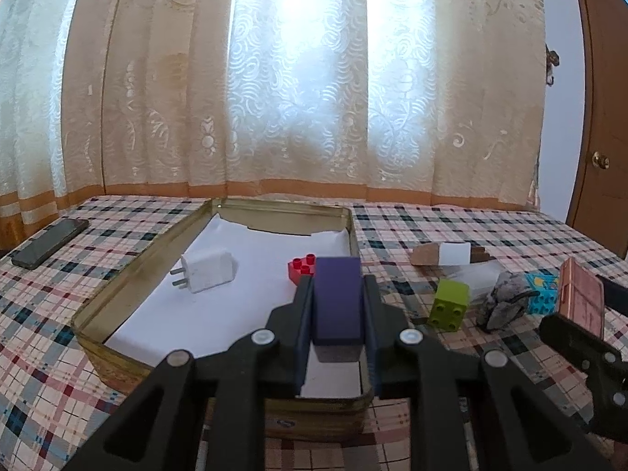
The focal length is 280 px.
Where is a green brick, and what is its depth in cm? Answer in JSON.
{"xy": [453, 295], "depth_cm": 22.9}
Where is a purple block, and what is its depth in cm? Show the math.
Pixel: (338, 276)
Opposite edges: (313, 301), (360, 301)
Apparent size = 360 - 313 = 47 px
Physical size ≈ 1.7 cm
Depth = focal length * physical size / apparent size = 280 * 1.7 / 47 = 10.1 cm
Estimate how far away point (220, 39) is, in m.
0.401
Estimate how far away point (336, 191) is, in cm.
56.4
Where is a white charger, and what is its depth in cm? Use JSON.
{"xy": [206, 268], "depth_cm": 23.9}
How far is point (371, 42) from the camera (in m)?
0.457
